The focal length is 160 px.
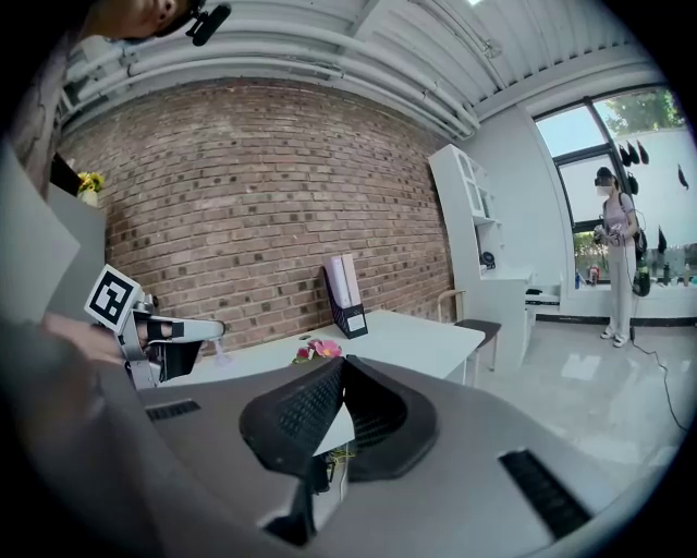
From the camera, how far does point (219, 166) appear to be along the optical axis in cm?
62.0

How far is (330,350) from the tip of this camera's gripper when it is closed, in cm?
21.9

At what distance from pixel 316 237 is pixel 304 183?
1.039ft

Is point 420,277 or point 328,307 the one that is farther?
point 420,277

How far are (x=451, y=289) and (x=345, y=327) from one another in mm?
1238

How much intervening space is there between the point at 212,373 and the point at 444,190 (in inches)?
75.10

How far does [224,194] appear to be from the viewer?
2.110 ft

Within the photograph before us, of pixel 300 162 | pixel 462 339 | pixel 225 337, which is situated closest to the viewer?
pixel 462 339

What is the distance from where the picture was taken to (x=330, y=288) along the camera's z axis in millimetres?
768

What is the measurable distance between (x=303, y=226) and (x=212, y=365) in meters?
0.769

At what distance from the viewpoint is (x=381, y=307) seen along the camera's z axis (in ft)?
3.353

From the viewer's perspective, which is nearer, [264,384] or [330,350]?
[264,384]

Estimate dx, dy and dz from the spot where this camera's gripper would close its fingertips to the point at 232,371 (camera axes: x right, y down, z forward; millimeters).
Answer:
(-416, 290, 367)

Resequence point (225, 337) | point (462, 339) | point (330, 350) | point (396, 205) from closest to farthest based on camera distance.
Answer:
point (330, 350) < point (462, 339) < point (225, 337) < point (396, 205)

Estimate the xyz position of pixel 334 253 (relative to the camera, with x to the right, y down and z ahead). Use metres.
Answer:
(-0.079, -0.128, 0.895)

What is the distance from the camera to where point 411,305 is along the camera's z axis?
1.142 m

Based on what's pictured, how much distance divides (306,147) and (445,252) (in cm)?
139.2

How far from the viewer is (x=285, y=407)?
0.054 metres

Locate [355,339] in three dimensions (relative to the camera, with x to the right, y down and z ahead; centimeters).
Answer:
(2.5, 25.0, 62.8)

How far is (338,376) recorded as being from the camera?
0.313ft

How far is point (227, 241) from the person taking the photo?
65.3cm

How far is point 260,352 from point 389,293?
2.635 ft

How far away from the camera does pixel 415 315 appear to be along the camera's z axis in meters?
1.158

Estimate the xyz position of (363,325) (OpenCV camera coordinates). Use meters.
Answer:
(0.056, 0.196, 0.642)

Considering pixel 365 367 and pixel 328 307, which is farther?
pixel 328 307

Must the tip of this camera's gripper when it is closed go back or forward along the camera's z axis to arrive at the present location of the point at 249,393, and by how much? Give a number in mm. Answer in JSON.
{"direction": "back", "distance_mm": 51}

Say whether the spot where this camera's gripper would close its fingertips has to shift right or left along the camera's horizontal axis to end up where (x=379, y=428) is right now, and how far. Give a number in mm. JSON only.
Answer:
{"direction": "right", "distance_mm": 22}
